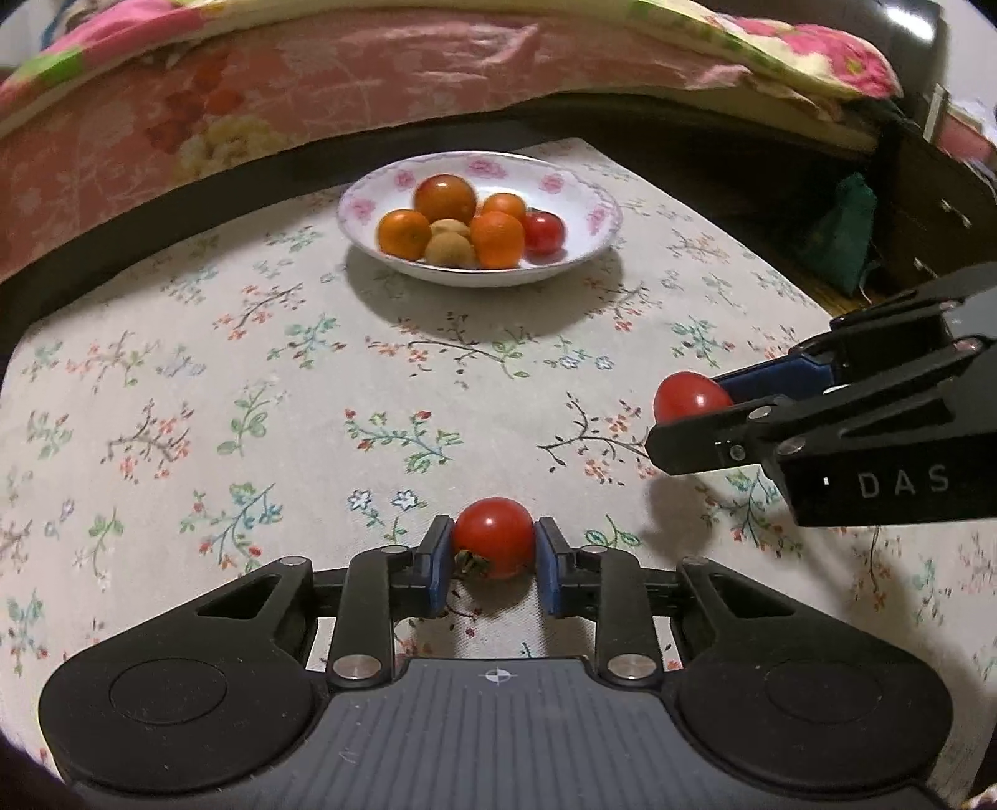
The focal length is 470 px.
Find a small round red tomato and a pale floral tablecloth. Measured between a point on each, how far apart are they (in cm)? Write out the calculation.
Small round red tomato: pixel (493, 538), depth ~ 14.3 cm
Pale floral tablecloth: pixel (250, 405), depth ~ 20.0 cm
Difference across the image ~ 12.5 cm
Depth difference = 20.0 - 14.3 = 5.7 cm
Total distance = sqrt(difference across the image**2 + depth difference**2) = sqrt(12.5**2 + 5.7**2) = 13.7 cm
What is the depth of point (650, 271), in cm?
29.3
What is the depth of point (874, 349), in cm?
12.1
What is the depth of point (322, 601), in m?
0.09
